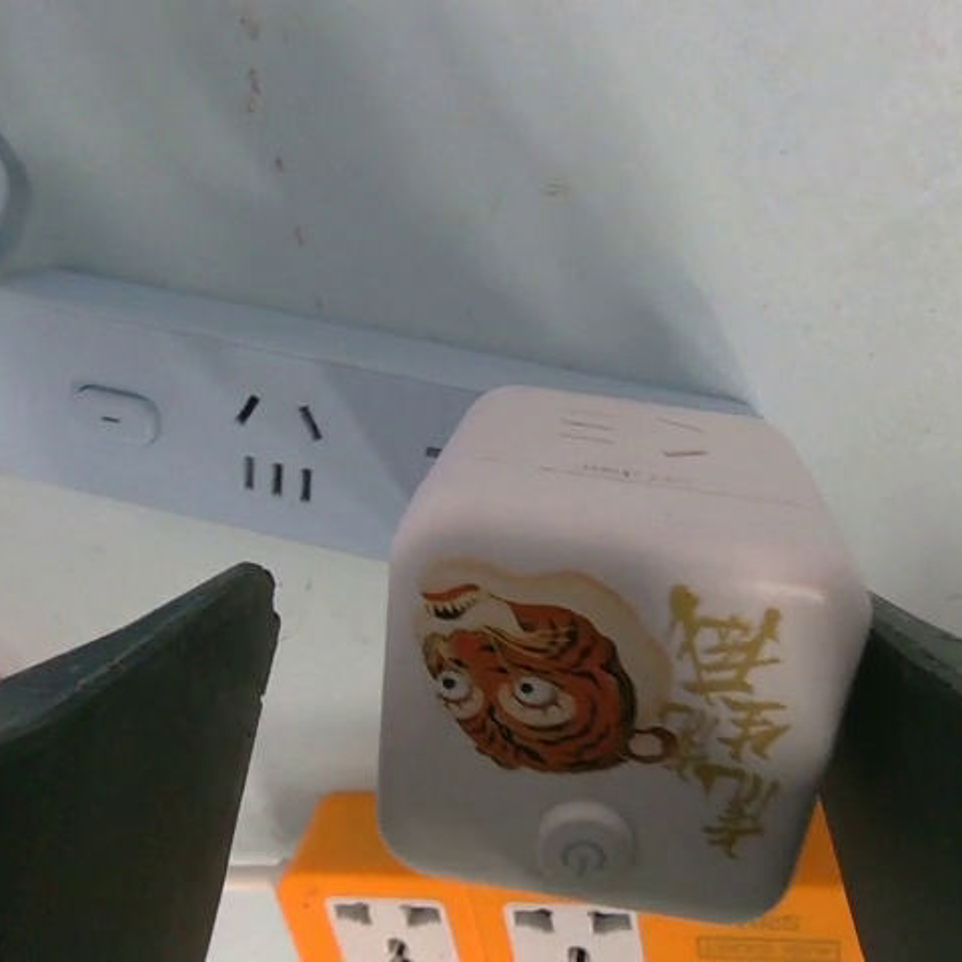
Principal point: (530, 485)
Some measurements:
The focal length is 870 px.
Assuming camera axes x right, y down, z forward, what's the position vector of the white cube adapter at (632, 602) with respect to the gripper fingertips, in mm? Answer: 12, -4, -53
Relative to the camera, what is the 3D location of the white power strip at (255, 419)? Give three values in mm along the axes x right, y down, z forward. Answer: -56, -13, 176
